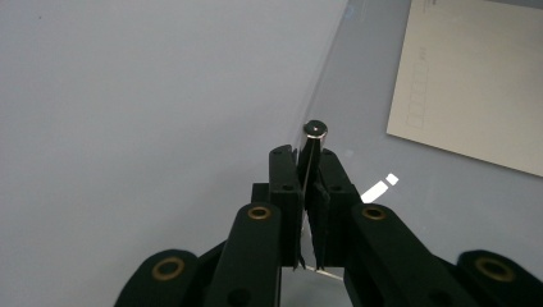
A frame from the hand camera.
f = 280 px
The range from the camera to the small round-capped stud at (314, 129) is 7.9 centimetres.
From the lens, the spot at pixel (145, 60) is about 19.7 centimetres away.
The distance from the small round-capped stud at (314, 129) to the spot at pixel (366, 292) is 4.4 centimetres.
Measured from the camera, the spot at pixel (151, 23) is 22.5 centimetres away.
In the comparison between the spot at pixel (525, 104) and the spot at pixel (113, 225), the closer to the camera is the spot at pixel (113, 225).
